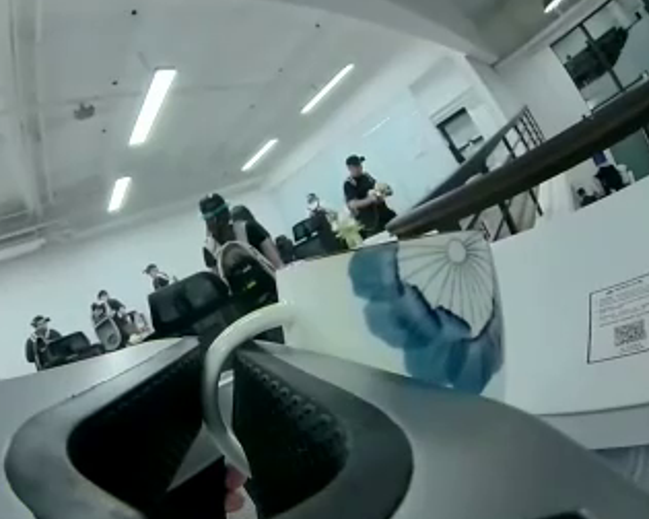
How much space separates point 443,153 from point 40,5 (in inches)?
206.00

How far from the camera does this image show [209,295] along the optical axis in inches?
48.46

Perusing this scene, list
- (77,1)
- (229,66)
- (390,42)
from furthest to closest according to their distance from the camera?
(390,42) > (229,66) > (77,1)

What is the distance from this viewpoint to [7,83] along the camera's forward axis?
1.433 m

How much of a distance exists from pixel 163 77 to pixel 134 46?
842 mm

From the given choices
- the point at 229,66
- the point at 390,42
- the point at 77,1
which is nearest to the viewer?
the point at 77,1

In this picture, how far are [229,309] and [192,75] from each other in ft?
11.208

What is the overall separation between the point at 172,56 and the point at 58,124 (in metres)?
1.619

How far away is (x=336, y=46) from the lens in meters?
4.238

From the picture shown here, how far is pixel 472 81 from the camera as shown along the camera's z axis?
414.2 centimetres

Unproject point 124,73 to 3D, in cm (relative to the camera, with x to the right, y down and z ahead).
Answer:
(-210.4, -199.2, 245.6)

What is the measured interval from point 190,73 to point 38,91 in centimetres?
191.4

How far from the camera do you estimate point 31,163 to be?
102.78 inches

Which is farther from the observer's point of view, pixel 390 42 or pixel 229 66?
pixel 390 42

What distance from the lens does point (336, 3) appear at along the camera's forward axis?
1.392m

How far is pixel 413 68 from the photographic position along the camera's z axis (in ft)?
14.479

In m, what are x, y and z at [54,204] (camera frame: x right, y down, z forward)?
(-4.269, -0.675, 3.693)

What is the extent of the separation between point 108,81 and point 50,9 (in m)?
1.197

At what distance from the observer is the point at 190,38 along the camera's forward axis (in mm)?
2557

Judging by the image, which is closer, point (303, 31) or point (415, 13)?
point (415, 13)

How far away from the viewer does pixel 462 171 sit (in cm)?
164.4

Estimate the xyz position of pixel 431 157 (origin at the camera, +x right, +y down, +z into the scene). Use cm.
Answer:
(171.4, -149.4, 473.9)
